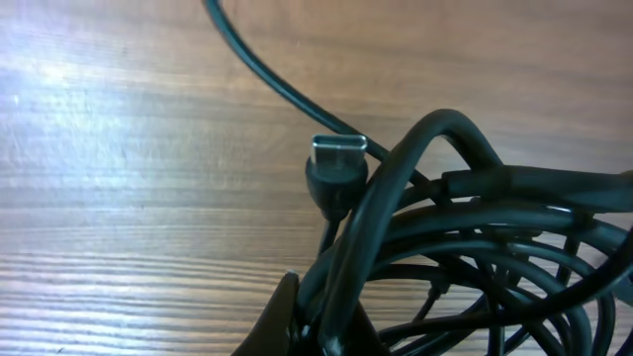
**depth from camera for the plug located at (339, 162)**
8.2cm from the camera.

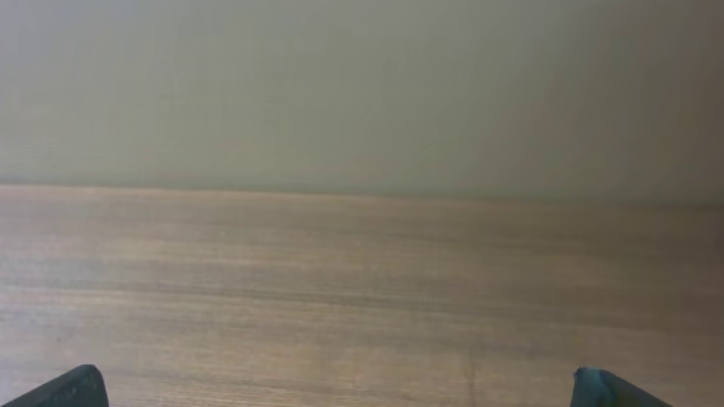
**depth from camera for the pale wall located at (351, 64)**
57.1cm from the camera.

